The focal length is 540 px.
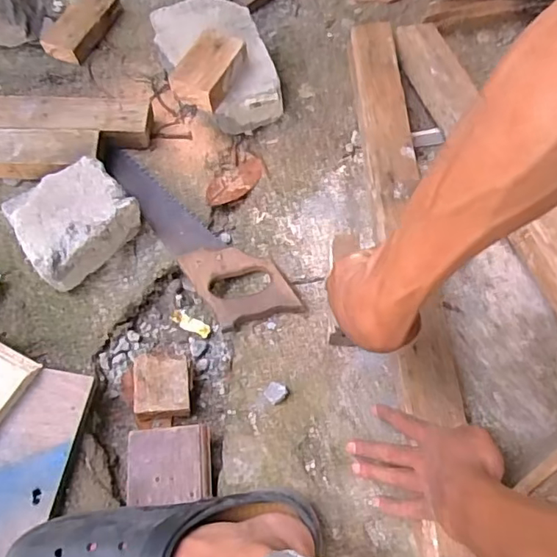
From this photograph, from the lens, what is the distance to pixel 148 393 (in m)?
0.598

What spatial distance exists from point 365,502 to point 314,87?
0.567 meters

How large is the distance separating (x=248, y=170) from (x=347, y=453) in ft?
1.268

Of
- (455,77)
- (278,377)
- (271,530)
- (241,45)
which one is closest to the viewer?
(271,530)

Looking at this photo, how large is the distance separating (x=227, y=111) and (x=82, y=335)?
1.102 ft

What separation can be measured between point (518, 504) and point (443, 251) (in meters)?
0.156

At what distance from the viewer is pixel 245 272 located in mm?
661

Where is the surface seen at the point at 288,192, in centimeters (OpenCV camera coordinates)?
(1.3, -11.3, 71.8)

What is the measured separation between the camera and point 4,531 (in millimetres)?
522

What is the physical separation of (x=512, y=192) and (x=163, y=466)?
446mm

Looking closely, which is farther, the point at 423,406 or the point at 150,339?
the point at 150,339

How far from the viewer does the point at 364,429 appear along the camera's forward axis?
58.6 centimetres

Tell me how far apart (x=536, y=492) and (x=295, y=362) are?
0.882 feet

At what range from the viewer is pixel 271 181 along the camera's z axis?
0.728 metres

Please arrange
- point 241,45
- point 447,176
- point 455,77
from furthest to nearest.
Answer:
point 455,77, point 241,45, point 447,176

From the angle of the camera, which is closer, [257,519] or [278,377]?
[257,519]

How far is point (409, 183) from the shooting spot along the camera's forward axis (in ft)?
2.247

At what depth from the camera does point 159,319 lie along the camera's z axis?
68.4 cm

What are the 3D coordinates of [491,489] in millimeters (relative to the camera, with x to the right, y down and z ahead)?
(145, 143, 369)

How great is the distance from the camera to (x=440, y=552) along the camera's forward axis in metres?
0.502

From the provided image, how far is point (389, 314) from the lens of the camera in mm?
354

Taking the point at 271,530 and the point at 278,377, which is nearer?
the point at 271,530

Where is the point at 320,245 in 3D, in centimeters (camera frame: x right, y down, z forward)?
(5.2, -4.2, 68.0)
